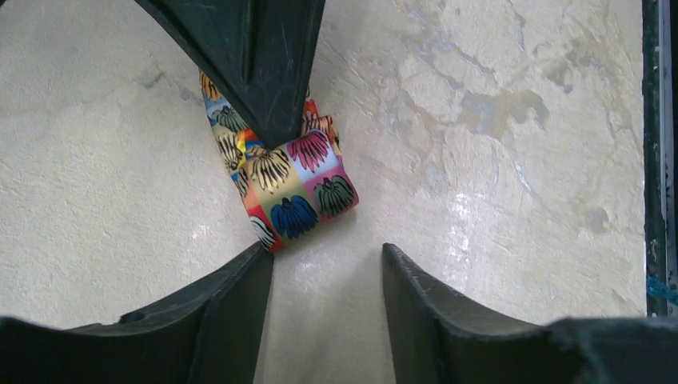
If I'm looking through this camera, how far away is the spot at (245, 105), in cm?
12.9 cm
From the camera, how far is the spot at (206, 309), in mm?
80 mm
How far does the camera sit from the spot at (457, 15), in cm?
20.1 cm
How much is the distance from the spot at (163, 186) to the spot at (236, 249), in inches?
1.9 in
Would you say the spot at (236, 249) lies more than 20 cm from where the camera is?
no
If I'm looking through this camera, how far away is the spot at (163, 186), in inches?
6.4 in
